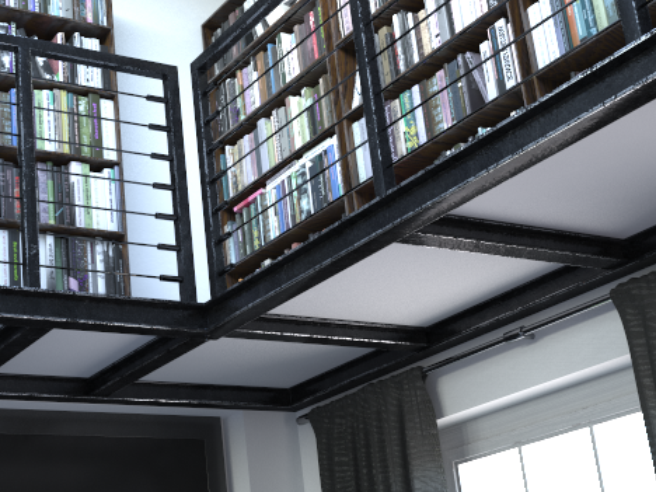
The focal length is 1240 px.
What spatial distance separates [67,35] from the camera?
480 cm

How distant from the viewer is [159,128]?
13.1 ft

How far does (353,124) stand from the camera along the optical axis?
4466 mm

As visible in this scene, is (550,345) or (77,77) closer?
(550,345)

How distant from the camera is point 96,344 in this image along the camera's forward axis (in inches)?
160

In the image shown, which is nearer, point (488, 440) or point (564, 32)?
point (564, 32)

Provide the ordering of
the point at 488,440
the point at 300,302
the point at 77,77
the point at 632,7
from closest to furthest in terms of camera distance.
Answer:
the point at 632,7
the point at 300,302
the point at 488,440
the point at 77,77

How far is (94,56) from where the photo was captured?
3923mm

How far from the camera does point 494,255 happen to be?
3653mm

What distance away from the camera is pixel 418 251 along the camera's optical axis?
3.54 metres

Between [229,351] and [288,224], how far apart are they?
0.62 metres

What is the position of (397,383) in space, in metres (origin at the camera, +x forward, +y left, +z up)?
(4.38, -0.24, -0.48)

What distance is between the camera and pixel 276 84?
491 centimetres

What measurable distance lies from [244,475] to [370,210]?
197 cm

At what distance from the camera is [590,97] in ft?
8.65

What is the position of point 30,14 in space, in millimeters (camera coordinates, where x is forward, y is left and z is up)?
(4614, 1122, 874)

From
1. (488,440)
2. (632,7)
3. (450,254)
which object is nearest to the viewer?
(632,7)

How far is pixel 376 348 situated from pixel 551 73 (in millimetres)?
1122

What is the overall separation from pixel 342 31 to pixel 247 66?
0.75 metres

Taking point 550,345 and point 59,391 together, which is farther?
point 59,391

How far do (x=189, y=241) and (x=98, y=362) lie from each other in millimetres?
680

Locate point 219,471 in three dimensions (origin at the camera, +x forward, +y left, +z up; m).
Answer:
(4.88, 0.43, -0.89)

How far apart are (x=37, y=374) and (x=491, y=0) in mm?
2006
